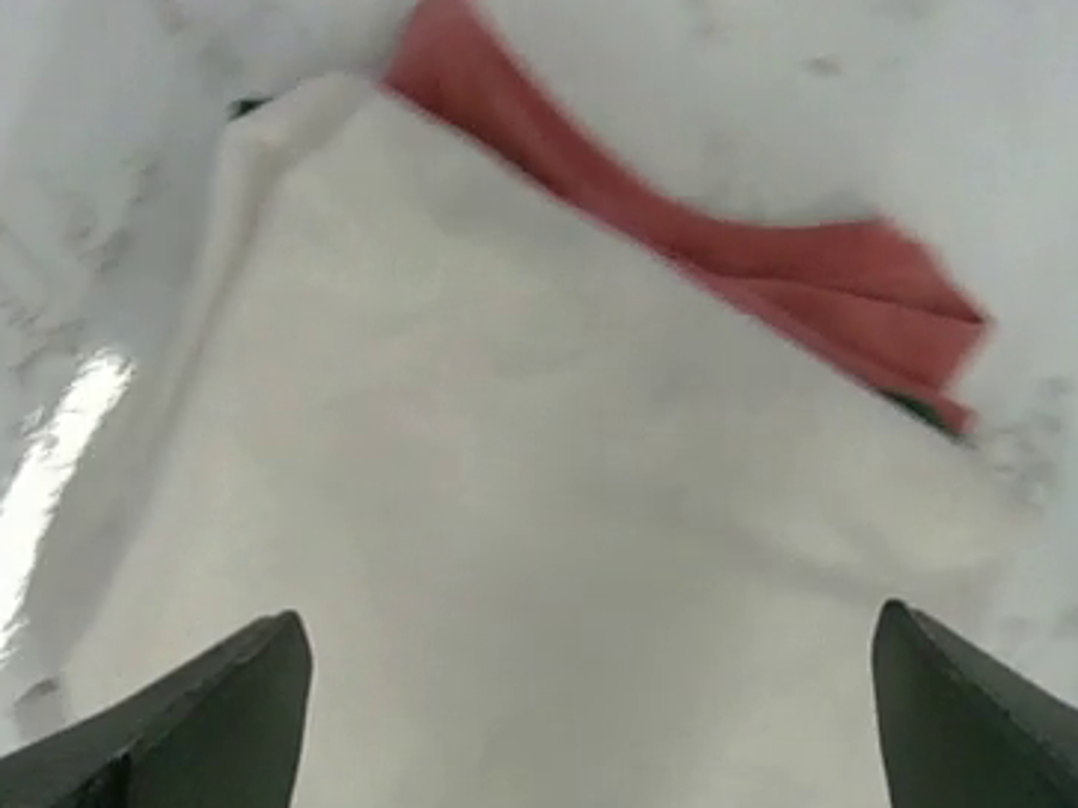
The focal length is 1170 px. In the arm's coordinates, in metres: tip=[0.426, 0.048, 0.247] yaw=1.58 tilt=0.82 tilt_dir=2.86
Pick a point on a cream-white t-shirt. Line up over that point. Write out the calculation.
Cream-white t-shirt: at (524, 571)
Spot straight below the gripper: (410, 496)
Gap right in the image: about 0.031 m
Gap up in the image: about -0.022 m
Image right, in the arm's axes = (cos(yaw), sin(yaw)) = (cos(1.58), sin(1.58)) = (-0.009, 1.000)
Image up, in the arm's axes = (-sin(yaw), cos(yaw)) = (-1.000, -0.009)
Move = gap right * image right + gap up * image up = 0.031 * (-0.009, 1.000) + (-0.022) * (-1.000, -0.009) = (0.022, 0.031) m
Goal = tip + move = (0.426, 0.048) + (0.022, 0.031) = (0.448, 0.079) m
Distance to move = sqrt(0.022^2 + 0.031^2) = 0.038 m
Lined up to begin with (within 0.02 m)? 0.038 >= 0.02, so no
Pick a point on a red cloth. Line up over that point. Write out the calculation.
Red cloth: at (821, 280)
Spot straight below the gripper: (410, 496)
Gap right in the image: about 0.147 m
Gap up in the image: about 0.063 m
Image right, in the arm's axes = (cos(yaw), sin(yaw)) = (cos(1.58), sin(1.58)) = (-0.009, 1.000)
Image up, in the arm's axes = (-sin(yaw), cos(yaw)) = (-1.000, -0.009)
Move = gap right * image right + gap up * image up = 0.147 * (-0.009, 1.000) + 0.063 * (-1.000, -0.009) = (-0.064, 0.146) m
Goal = tip + move = (0.426, 0.048) + (-0.064, 0.146) = (0.362, 0.194) m
Distance to move = sqrt((-0.064)^2 + 0.146^2) = 0.159 m
Lined up to begin with (within 0.02 m)? 0.159 >= 0.02, so no
